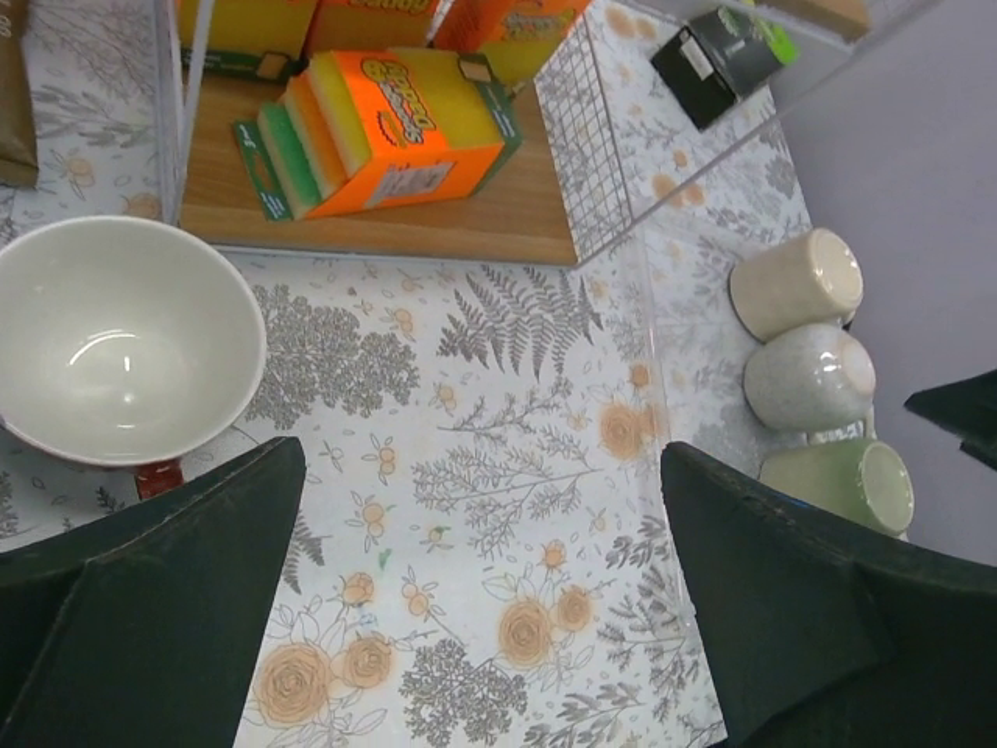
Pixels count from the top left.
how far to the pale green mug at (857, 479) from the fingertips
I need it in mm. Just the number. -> 439
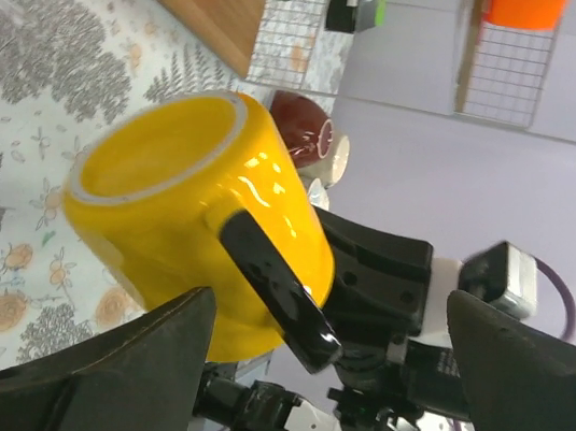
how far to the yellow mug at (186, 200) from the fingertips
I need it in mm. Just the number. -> 57
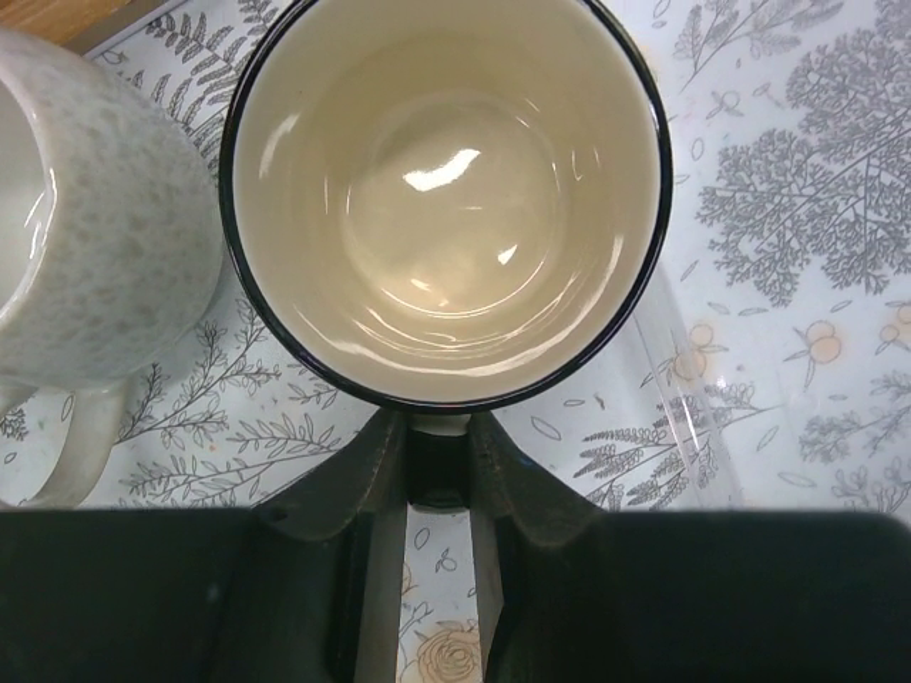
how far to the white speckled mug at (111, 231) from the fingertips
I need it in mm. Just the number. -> 89
